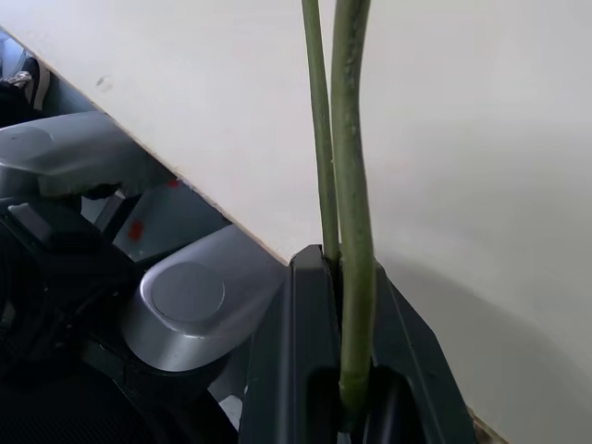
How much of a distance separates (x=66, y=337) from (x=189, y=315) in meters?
0.09

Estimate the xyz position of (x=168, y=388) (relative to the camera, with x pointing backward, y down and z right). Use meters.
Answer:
(-0.273, 0.126, -0.094)

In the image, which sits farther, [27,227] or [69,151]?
[69,151]

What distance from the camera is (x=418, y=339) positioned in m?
0.06

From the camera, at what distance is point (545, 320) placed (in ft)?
0.31

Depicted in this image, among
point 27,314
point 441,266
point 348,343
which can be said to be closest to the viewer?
point 348,343

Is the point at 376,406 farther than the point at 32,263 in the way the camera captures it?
No

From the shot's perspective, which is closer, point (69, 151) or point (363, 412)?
point (363, 412)

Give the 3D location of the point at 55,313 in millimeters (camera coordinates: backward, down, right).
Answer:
(-242, 61, -160)

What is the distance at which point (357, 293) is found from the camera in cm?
6.1

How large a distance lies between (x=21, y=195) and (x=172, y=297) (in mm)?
188

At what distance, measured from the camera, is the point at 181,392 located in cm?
28.1

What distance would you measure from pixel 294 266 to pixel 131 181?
1.321 feet

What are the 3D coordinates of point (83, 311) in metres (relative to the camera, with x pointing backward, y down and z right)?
(-0.261, 0.064, -0.152)

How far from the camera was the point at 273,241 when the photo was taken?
0.13 meters

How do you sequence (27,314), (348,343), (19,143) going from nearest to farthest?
(348,343), (27,314), (19,143)

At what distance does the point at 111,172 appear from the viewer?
0.39 meters

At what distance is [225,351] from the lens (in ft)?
0.92

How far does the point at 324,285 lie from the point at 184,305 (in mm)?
221

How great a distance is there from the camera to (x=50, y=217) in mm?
271

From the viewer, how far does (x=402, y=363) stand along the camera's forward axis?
0.194ft

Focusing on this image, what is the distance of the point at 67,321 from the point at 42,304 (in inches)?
0.86

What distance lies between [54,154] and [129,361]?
8.57 inches
